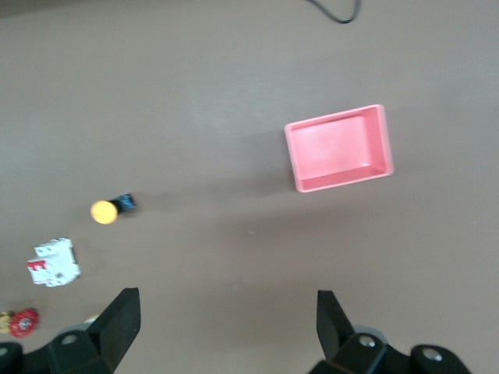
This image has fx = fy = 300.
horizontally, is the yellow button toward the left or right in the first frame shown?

left

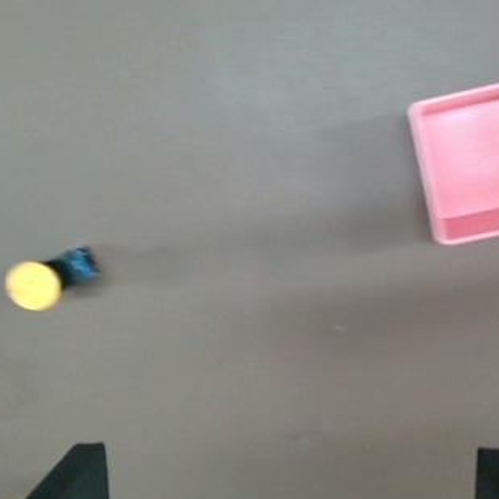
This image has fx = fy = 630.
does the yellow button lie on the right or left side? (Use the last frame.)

left

